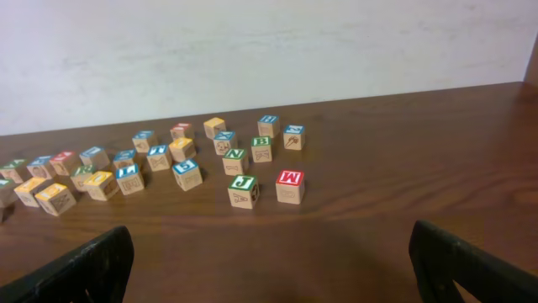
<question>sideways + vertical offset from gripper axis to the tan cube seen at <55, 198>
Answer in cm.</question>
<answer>left: 29, down: 14</answer>
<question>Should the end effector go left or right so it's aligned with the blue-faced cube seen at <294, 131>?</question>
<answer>right</answer>
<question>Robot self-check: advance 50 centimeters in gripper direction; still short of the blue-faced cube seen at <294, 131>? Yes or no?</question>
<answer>no</answer>
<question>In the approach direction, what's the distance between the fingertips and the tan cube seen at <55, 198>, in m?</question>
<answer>0.23</answer>
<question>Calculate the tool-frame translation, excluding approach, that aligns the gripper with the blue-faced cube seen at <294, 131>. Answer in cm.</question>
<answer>right: 4, down: 8</answer>
